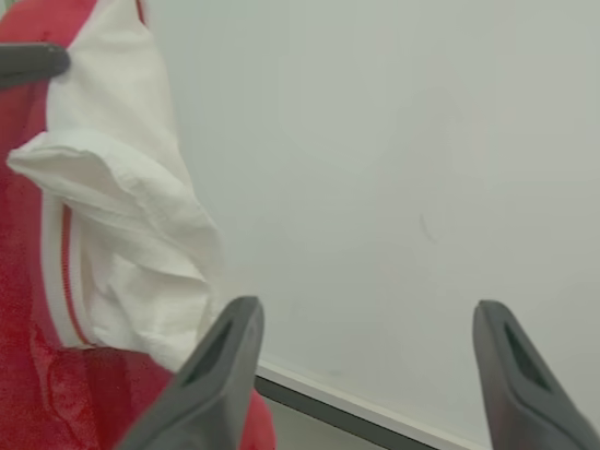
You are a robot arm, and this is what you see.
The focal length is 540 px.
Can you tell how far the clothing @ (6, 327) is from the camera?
Around 0.195 metres.
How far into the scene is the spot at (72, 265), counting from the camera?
Around 0.188 metres.
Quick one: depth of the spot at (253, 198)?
Around 0.828 metres.
